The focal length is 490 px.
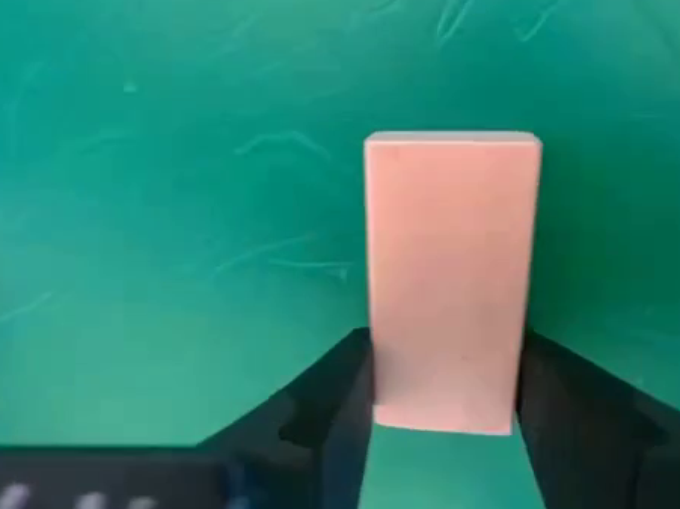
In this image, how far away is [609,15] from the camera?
0.270ft

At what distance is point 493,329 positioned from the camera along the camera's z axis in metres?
0.088

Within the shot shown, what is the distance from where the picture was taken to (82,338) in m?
0.130

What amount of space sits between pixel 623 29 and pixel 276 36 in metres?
0.064

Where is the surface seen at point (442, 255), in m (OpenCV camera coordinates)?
(0.019, 0.000, 0.086)

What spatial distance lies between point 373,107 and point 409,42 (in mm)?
14

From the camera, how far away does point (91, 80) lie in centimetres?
10.9

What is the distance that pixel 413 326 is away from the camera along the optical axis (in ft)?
0.300

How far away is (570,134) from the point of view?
89 mm

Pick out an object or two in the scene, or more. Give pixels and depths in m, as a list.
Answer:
- salmon-tan bar (451,276): 0.087 m

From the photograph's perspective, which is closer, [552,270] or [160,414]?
[552,270]

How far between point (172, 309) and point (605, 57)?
0.352 ft

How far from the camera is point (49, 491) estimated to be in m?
0.038

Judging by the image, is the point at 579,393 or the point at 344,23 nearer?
the point at 579,393

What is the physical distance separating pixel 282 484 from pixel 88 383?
0.350 feet

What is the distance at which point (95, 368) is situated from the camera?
0.132 metres

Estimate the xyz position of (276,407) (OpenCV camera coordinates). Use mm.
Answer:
(-9, 21, 69)

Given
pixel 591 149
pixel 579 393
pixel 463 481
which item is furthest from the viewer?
pixel 463 481
